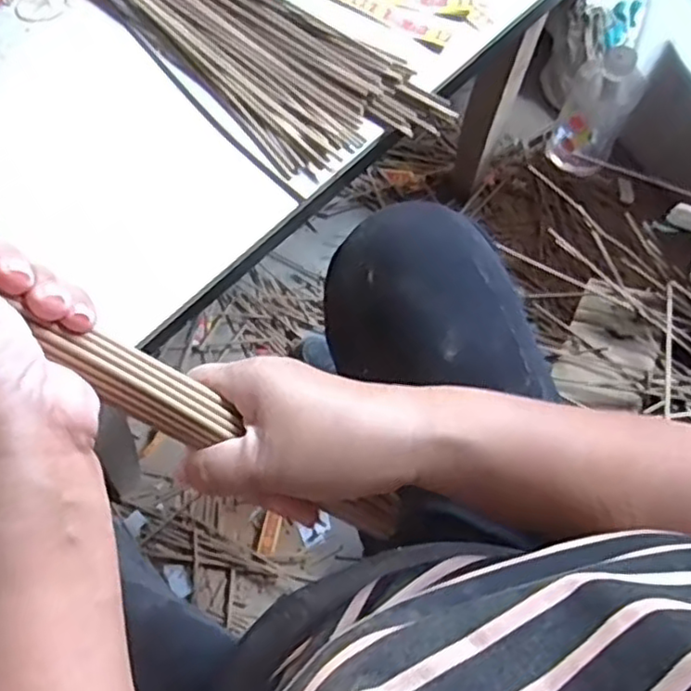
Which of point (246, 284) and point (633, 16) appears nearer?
point (246, 284)

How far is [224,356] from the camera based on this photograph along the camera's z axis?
905mm

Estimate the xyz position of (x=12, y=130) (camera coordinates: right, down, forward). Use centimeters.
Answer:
(-26.8, -17.3, 51.8)

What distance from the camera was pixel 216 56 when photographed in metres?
0.546

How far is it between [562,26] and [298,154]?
0.803 m

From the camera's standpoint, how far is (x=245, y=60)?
0.544m

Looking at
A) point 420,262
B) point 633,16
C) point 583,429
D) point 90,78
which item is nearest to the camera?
point 583,429

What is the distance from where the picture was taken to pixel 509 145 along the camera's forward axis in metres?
1.088

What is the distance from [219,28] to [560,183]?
67.9 centimetres

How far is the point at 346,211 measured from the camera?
1028 mm

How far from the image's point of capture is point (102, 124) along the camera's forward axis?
0.531 meters

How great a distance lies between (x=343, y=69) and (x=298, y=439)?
373 millimetres

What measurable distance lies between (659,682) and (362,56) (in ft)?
1.599

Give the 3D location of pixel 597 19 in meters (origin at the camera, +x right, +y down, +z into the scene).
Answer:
(0.383, -0.500, 1.085)

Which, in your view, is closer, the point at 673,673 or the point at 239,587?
the point at 673,673

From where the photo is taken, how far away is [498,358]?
45.3 cm

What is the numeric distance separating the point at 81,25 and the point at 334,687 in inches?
22.12

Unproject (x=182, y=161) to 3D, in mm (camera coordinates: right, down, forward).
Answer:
(-129, -144, 521)

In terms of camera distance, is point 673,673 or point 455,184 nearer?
point 673,673

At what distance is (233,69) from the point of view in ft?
1.779

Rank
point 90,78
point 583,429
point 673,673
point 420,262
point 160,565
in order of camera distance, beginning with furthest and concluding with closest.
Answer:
point 160,565, point 90,78, point 420,262, point 583,429, point 673,673

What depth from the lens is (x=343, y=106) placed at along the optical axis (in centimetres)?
53.5

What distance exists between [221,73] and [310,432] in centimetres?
38.0
